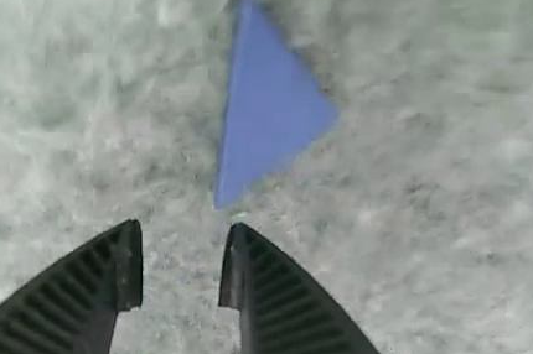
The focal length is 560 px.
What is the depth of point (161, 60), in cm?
17.0
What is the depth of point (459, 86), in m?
0.17
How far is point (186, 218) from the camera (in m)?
0.19
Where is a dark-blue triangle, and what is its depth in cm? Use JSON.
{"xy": [270, 103], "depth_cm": 17.1}
